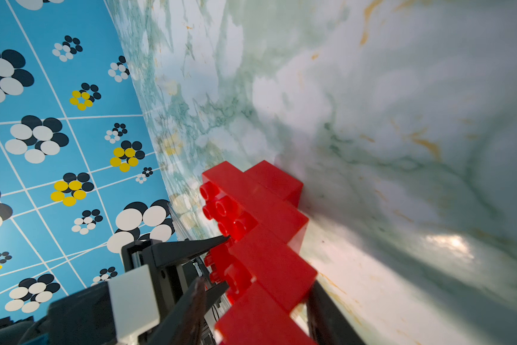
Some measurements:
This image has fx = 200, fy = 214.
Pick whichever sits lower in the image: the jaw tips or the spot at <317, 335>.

The spot at <317, 335>

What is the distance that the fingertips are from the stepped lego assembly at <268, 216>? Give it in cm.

Approximately 3.3 cm

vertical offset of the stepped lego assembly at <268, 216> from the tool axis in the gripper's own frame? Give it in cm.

Up 2.7 cm

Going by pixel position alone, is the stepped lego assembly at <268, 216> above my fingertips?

Yes

